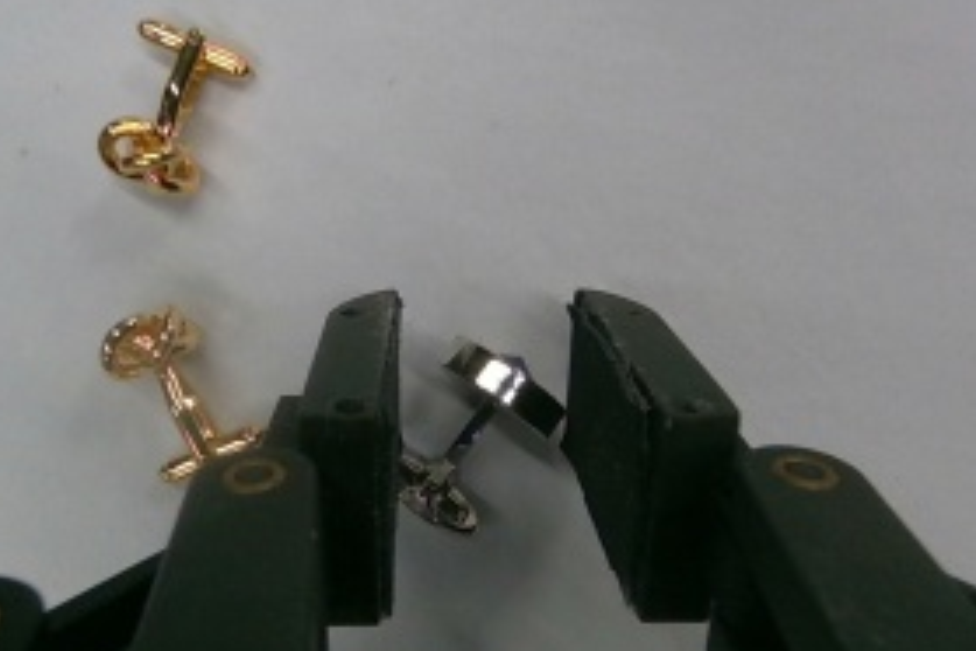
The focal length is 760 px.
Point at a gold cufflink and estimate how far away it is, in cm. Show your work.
Location: (141, 152)
Endpoints: (138, 175), (202, 31)
Size in the image = √((202 - 138)² + (175 - 31)²) = 158 px
True size ≈ 2.4 cm
Distance = focal length × true size / size in the image = 760 × 2.4 / 158 = 11.5 cm
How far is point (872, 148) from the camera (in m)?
0.11
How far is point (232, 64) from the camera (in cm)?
11.4
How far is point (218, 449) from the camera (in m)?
0.11
